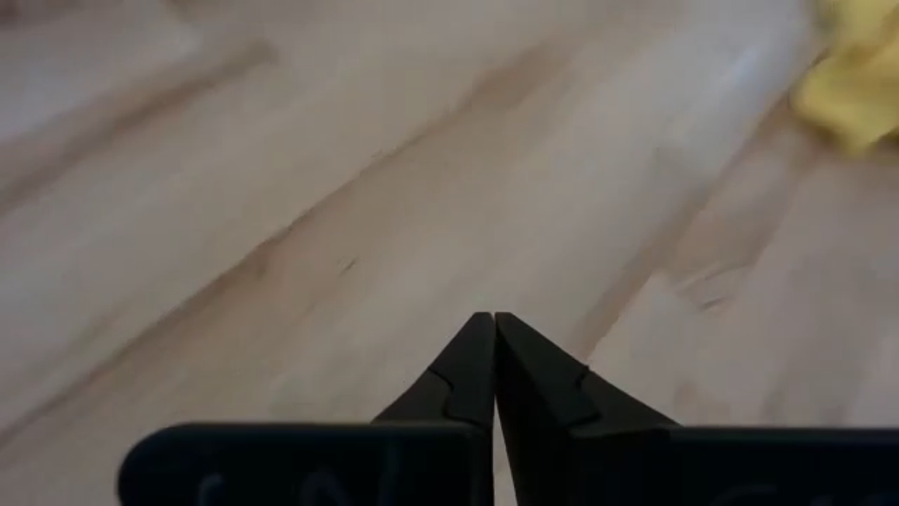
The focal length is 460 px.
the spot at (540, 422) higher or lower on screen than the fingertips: lower
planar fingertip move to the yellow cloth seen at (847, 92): 26.7 centimetres right and 5.7 centimetres up
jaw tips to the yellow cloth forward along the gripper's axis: 24.2 centimetres
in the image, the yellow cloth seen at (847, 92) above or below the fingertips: above
